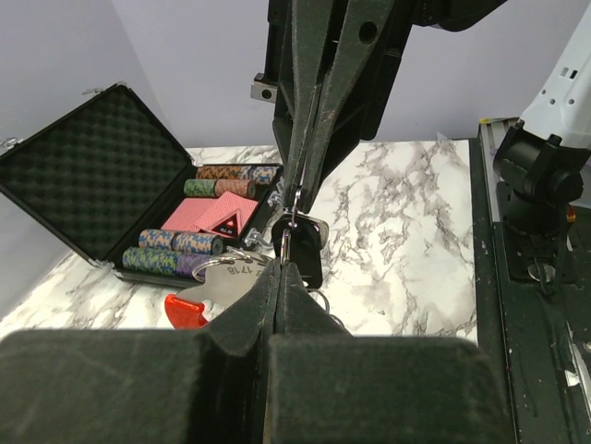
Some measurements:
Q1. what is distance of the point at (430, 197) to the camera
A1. The point at (430, 197) sits about 59.2 cm away.

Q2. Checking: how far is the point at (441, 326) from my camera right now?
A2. Somewhere near 42.3 cm.

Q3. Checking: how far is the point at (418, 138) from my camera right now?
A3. 78.0 cm, roughly.

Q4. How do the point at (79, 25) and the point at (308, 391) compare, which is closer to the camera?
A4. The point at (308, 391), I think.

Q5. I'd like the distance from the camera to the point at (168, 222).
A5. The camera is 64.9 cm from the point at (168, 222).

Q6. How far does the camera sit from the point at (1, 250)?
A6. Approximately 59.3 cm.

